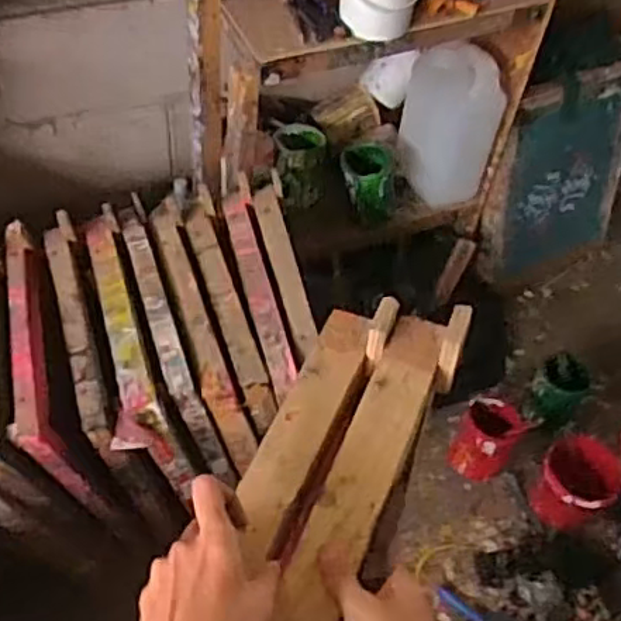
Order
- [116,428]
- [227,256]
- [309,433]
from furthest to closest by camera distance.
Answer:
[227,256]
[116,428]
[309,433]

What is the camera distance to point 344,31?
1170mm

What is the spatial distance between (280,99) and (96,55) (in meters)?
0.369

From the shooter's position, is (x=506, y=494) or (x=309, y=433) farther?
(x=506, y=494)

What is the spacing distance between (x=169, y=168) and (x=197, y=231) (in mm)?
403

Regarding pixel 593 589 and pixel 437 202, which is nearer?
pixel 593 589

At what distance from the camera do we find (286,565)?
501 mm

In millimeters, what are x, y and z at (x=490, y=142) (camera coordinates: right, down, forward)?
(329, -308, 1463)

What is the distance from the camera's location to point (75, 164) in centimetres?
149.1

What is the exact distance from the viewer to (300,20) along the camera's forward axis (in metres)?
1.174

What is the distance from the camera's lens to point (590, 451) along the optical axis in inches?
55.55

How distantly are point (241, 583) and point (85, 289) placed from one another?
785 mm

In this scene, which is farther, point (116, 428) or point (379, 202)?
point (379, 202)

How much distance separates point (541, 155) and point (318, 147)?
1.640ft

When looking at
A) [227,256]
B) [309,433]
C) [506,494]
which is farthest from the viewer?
[506,494]

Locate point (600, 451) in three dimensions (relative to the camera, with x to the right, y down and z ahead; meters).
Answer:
(0.499, 0.242, 1.404)

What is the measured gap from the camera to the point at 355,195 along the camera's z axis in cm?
144.1

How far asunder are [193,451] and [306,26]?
646mm

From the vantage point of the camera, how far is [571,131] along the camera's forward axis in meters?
1.632

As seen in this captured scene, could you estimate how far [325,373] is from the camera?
0.599 m

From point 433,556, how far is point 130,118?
96.2cm

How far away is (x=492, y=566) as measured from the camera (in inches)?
53.40

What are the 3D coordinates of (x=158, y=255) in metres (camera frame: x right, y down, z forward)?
(-0.230, -0.083, 1.175)
